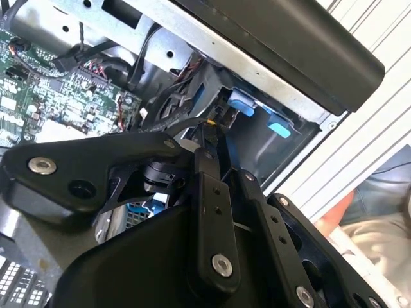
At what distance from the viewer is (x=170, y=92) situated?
8.11 inches

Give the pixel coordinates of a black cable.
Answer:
(161,126)

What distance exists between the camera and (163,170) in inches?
4.17

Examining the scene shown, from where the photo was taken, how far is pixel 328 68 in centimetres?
13.3

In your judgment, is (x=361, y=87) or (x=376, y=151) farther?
(x=376, y=151)

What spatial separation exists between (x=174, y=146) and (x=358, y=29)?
0.297 meters

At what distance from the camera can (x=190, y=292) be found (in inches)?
2.44

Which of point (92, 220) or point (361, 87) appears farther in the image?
point (361, 87)

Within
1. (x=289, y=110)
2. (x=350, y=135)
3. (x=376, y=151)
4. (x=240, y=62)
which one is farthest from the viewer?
(x=376, y=151)

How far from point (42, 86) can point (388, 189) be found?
0.816 m

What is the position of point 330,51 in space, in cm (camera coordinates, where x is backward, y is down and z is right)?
(-12.9, -5.2, 6.4)

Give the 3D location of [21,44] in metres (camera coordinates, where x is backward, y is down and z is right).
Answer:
(-0.237, -0.103, -0.173)

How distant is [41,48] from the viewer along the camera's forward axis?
0.814 ft

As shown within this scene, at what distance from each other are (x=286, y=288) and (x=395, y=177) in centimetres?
77.0

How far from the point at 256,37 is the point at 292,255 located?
0.320 feet

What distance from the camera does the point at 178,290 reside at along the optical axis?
0.061 m

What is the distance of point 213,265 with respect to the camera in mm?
63

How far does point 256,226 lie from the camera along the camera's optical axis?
89mm
